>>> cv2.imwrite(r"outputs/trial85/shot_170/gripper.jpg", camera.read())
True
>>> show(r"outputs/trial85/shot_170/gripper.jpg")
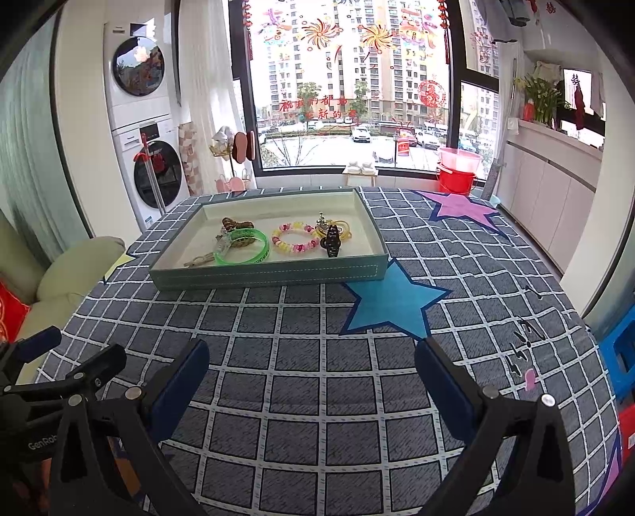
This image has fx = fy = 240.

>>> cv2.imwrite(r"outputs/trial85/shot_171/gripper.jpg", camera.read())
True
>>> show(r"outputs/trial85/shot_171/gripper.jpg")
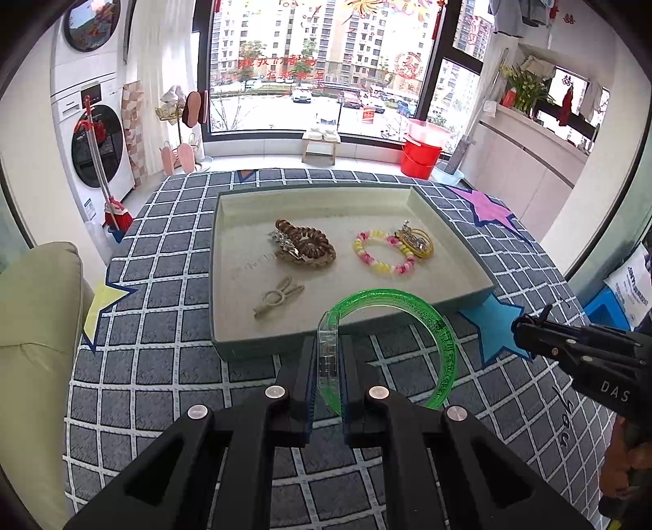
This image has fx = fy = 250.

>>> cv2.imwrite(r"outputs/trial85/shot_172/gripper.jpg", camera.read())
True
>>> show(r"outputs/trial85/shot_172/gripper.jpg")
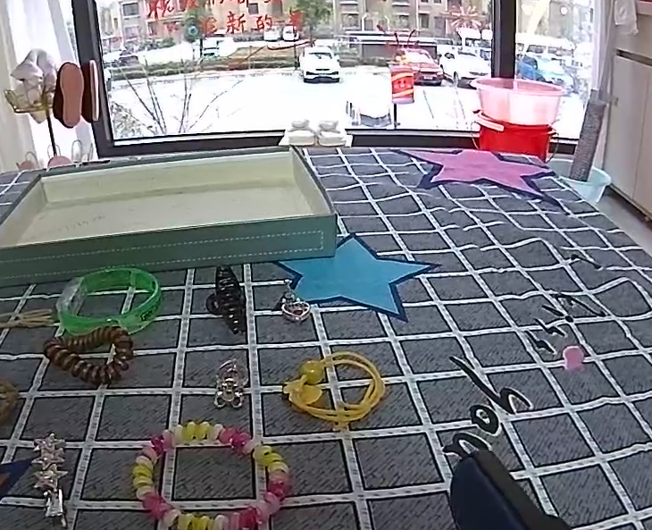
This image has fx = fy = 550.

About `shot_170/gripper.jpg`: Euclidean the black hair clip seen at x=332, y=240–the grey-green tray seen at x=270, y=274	0.090 meters
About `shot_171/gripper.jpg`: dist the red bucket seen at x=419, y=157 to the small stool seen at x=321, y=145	0.744 meters
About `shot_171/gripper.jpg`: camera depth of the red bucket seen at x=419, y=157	1.660 meters
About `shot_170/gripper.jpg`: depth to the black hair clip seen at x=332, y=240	0.298 meters
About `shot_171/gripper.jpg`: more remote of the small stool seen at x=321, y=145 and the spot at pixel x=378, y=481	the small stool seen at x=321, y=145
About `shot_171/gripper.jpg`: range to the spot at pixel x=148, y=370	0.160 meters
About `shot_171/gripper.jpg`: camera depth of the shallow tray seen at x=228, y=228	0.285 meters
